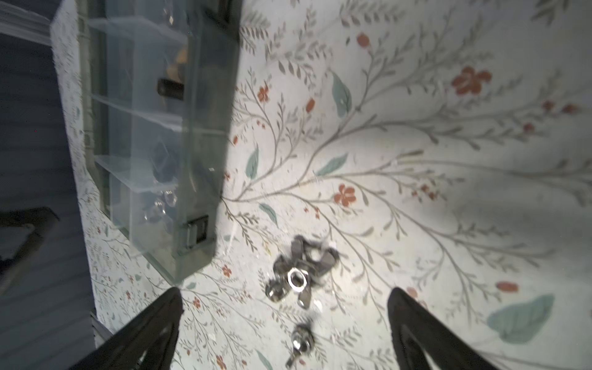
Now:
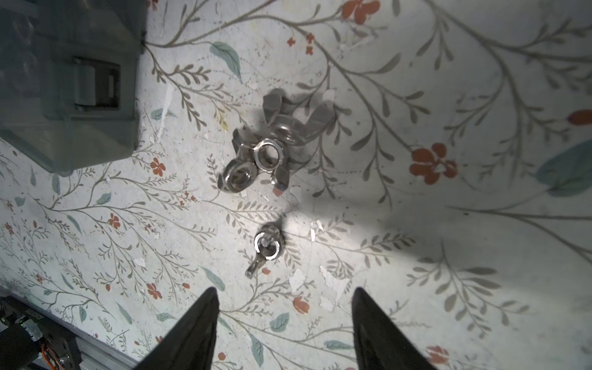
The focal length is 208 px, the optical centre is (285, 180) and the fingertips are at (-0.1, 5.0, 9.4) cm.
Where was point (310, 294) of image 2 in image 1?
out of view
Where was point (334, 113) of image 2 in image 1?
[337, 256]
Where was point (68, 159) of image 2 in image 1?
[180, 276]
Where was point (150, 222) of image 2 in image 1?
[220, 308]
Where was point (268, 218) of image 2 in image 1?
[300, 320]
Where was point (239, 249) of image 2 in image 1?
[281, 340]
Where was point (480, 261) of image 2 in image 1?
out of view
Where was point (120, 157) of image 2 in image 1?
[204, 264]
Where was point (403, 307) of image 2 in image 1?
out of view
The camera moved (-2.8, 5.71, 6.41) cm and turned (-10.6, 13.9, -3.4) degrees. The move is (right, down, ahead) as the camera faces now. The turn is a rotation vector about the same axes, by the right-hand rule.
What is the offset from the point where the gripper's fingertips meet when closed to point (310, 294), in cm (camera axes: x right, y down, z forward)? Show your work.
Same point in image 1: out of view, so can't triangulate
Depth by eye ≈ 14.0 cm
Right of the camera ≈ 1.7 cm
Down from the camera ≈ 7.2 cm
Offset = (right, down, depth) - fingertips = (1.7, 7.2, 14.0) - (-0.1, 5.0, 9.4) = (1.8, 2.2, 4.6) cm
Would the fingertips close on that exact spot? no
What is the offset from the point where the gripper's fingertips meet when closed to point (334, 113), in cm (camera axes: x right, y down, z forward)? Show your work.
Same point in image 1: (337, 256)
Lens distortion: small, but non-square pixels can throw off triangulation
Depth by eye ≈ 10.7 cm
Right of the camera ≈ 2.5 cm
Down from the camera ≈ -3.2 cm
Offset = (right, down, depth) - fingertips = (2.5, -3.2, 10.7) - (-0.1, 5.0, 9.4) = (2.6, -8.2, 1.3) cm
Would the fingertips close on that exact spot? no
